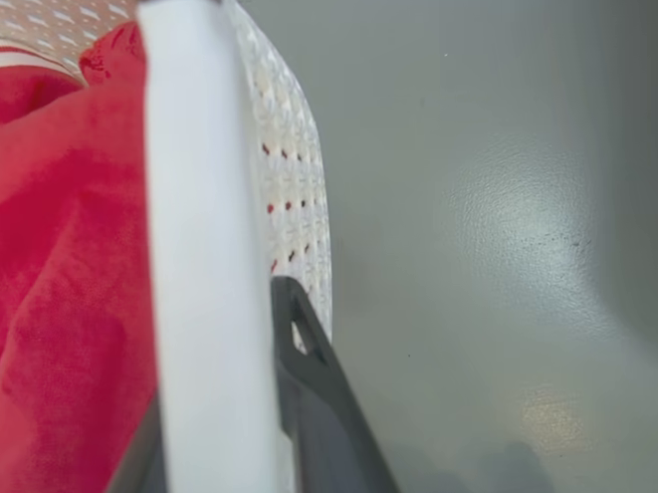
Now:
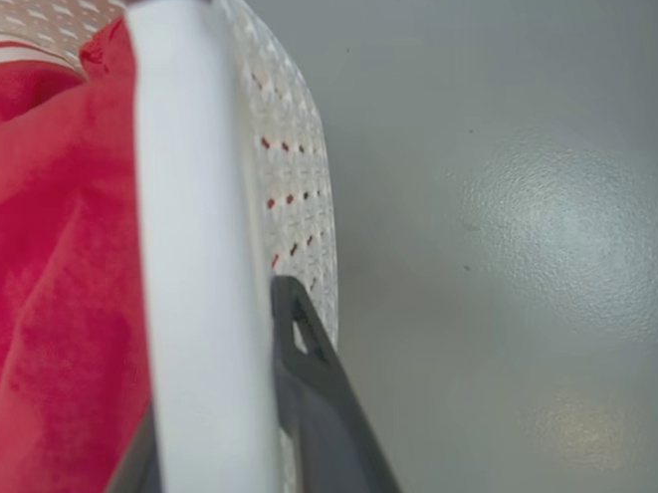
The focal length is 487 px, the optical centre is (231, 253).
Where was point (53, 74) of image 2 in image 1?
[51, 79]
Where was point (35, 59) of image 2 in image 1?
[34, 64]
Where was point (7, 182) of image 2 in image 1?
[9, 185]
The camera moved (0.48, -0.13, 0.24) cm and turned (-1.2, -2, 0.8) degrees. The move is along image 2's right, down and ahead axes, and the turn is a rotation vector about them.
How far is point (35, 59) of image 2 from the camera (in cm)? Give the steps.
In image 1: (34, 64)
Lens distortion: small
Corrected for the turn = (34, 64) rotated by (1.2, 2, -0.8) degrees = (49, 57)
Shift in x = 49 − 35 = 14 px
Pixels from centre = 49 − 231 = -182 px
Depth = (focal length × move right − pixels from centre × move ahead) ÷ shift = (487 × 0.48 − (-182) × 0.24) ÷ 14 = (233.76 − (-43.68)) ÷ 14 = 277.44 ÷ 14 = 19.8 cm
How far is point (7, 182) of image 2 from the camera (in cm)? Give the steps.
In image 1: (9, 185)
Lens distortion: small
Corrected for the turn = (9, 185) rotated by (1.2, 2, -0.8) degrees = (28, 179)
Shift in x = 28 − 7 = 21 px
Pixels from centre = 28 − 231 = -203 px
Depth = (focal length × move right − pixels from centre × move ahead) ÷ shift = (487 × 0.48 − (-203) × 0.24) ÷ 21 = (233.76 − (-48.72)) ÷ 21 = 282.48 ÷ 21 = 13.5 cm
